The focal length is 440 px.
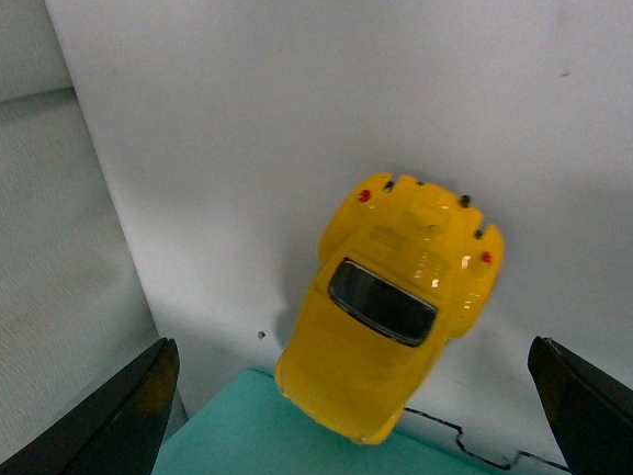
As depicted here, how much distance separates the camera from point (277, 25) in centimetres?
11.7

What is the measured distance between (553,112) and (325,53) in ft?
0.19

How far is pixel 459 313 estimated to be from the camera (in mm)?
104

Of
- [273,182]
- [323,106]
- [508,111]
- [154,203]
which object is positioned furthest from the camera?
[154,203]

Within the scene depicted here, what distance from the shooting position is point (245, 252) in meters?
0.17

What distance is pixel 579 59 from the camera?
90 millimetres

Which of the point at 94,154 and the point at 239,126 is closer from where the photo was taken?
the point at 239,126

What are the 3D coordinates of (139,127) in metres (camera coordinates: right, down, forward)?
(-0.065, -0.040, 0.159)

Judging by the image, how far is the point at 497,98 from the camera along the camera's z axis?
10.1 centimetres

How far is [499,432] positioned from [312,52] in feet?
0.44

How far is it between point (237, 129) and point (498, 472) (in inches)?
5.85

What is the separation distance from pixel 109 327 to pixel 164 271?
4.4 cm

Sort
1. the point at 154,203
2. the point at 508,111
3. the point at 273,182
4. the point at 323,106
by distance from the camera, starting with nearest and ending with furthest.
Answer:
the point at 508,111 < the point at 323,106 < the point at 273,182 < the point at 154,203

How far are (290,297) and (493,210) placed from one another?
0.268 feet

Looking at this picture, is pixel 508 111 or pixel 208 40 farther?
pixel 208 40

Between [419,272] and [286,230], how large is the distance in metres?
0.06

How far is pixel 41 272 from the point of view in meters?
0.17

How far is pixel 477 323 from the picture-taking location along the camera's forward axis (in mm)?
130

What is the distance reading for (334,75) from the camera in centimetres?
11.7

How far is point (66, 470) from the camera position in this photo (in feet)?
0.20

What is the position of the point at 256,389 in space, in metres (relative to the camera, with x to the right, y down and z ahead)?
(-0.026, 0.065, 0.184)

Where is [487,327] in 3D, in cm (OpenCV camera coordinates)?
(5.0, 2.7, 12.9)
